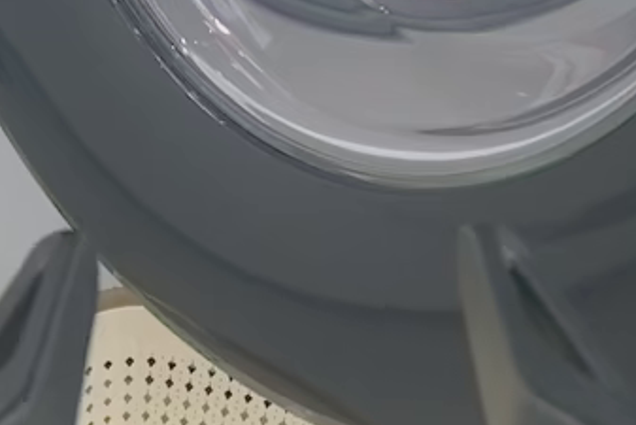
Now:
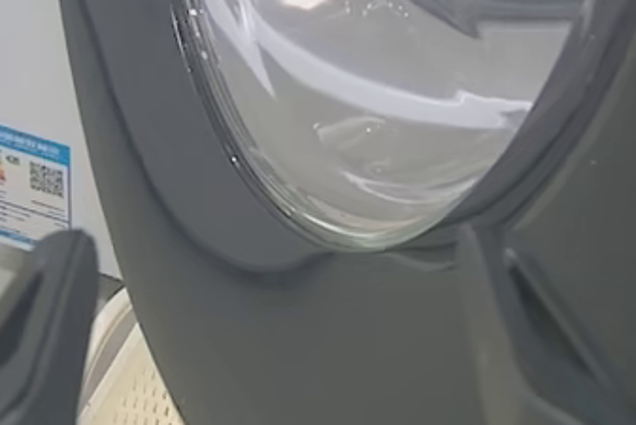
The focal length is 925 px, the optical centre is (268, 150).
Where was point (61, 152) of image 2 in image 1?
out of view
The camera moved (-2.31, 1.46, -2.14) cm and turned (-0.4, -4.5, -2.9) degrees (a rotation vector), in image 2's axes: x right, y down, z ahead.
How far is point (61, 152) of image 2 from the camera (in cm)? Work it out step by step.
Match in image 1: out of view, so can't triangulate
Estimated depth ≈ 61.0 cm
